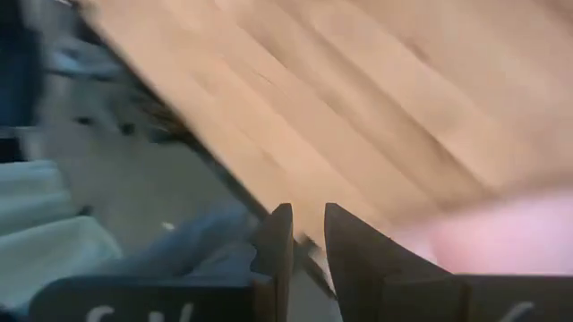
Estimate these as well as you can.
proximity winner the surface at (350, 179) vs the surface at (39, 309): The surface at (39, 309).
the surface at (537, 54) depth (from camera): 242 mm.
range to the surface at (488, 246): 255 mm.
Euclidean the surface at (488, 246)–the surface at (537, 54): 169 mm.
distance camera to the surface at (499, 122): 259 mm.
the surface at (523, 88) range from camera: 249 mm.
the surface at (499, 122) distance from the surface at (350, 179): 146 mm.
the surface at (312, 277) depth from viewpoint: 357 mm.
